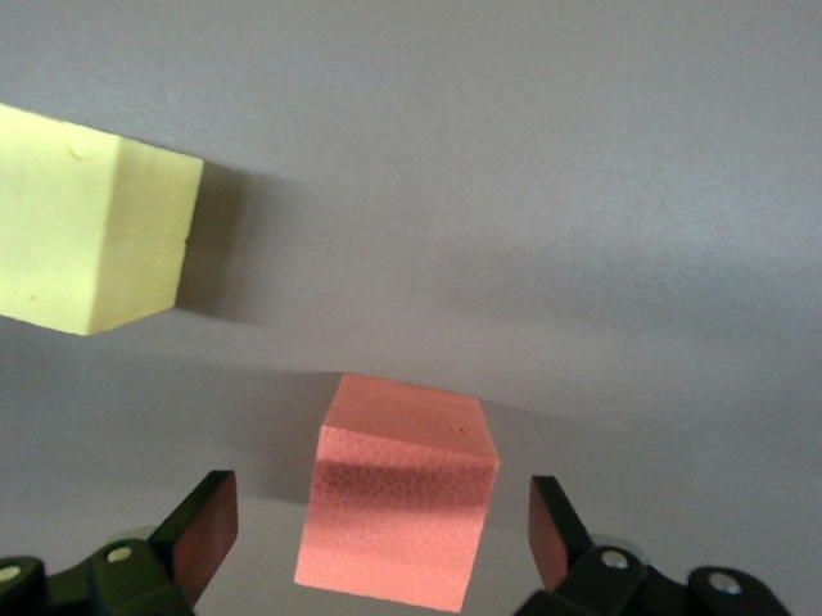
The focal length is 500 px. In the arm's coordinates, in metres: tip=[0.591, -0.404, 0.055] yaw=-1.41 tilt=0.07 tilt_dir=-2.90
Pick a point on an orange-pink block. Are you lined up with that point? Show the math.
Orange-pink block: at (397, 501)
Where the gripper would land: (383, 501)
Error right in the image: about 0.005 m
Error up in the image: about 0.001 m
Image right, in the arm's axes = (cos(yaw), sin(yaw)) = (cos(-1.41), sin(-1.41)) = (0.160, -0.987)
Image up, in the arm's axes = (-sin(yaw), cos(yaw)) = (0.987, 0.160)
Move = error right * image right + error up * image up = 0.005 * (0.160, -0.987) + 0.001 * (0.987, 0.160) = (0.002, -0.005) m
New position = tip + move = (0.591, -0.404) + (0.002, -0.005) = (0.593, -0.409) m
Length of the move = sqrt(0.002^2 + (-0.005)^2) = 0.005 m
Lined up (within 0.02 m)? 0.005 < 0.02, so yes
